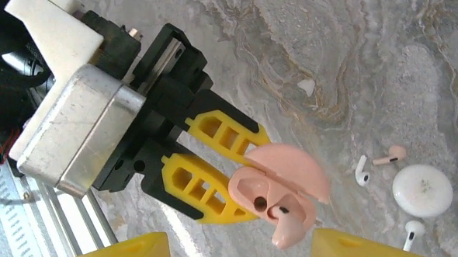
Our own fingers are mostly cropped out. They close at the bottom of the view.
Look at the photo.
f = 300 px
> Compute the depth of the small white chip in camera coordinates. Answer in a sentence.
The distance between the lens and the small white chip is 353 millimeters.
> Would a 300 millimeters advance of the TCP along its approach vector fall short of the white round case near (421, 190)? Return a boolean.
False
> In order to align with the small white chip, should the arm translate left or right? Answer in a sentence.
The lateral correction needed for the small white chip is to the right.
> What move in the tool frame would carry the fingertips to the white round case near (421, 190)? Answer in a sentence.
The hand-frame displacement from the fingertips to the white round case near (421, 190) is 168 millimeters right, 95 millimeters down and 154 millimeters forward.
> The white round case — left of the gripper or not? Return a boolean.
False
